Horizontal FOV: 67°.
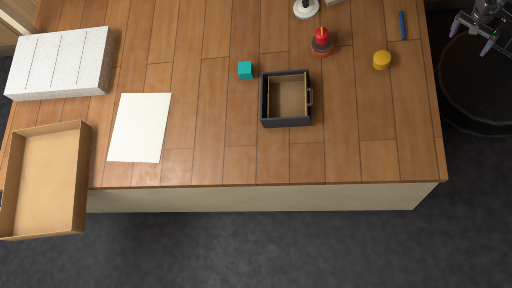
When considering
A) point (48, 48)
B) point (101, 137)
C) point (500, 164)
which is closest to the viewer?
point (101, 137)

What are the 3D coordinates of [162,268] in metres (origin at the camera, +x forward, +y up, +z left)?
(2.292, -0.736, 0.553)

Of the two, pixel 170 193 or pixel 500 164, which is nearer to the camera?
pixel 170 193

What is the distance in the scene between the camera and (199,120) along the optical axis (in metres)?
1.732

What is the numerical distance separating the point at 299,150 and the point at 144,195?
2.746ft

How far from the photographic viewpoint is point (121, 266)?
2.348 metres

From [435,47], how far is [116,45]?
6.129 feet

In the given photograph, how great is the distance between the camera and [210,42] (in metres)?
1.859

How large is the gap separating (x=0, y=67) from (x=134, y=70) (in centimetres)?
190.0

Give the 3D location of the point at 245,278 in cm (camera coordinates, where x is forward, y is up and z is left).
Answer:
(217.5, -75.4, 5.9)

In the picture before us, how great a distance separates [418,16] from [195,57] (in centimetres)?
101.5

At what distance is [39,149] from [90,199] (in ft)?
1.230

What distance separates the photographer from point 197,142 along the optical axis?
1.698 meters

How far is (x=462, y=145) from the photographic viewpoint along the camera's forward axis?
2.169 m

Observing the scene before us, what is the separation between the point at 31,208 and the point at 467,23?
189.4cm

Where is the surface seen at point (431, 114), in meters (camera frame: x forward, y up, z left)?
(1.525, 0.116, -0.690)

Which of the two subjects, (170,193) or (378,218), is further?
(378,218)

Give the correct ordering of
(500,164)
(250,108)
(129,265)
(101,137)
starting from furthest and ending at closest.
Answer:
(129,265), (500,164), (101,137), (250,108)

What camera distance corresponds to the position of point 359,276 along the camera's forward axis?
2058 millimetres

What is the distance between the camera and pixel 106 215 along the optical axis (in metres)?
2.481

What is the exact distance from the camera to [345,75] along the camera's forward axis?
1.657 meters

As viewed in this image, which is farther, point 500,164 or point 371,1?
point 500,164

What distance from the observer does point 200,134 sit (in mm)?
1707
